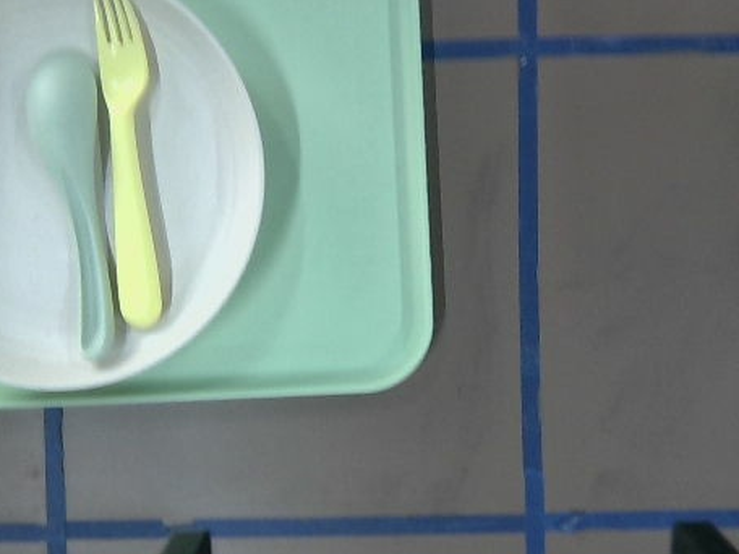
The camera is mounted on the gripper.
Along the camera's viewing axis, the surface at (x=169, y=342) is 37cm out.
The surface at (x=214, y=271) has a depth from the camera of 37cm.
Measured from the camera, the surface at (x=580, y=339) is 38cm away.
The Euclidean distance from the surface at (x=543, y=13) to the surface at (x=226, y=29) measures 16cm.
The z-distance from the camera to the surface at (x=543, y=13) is 37cm.
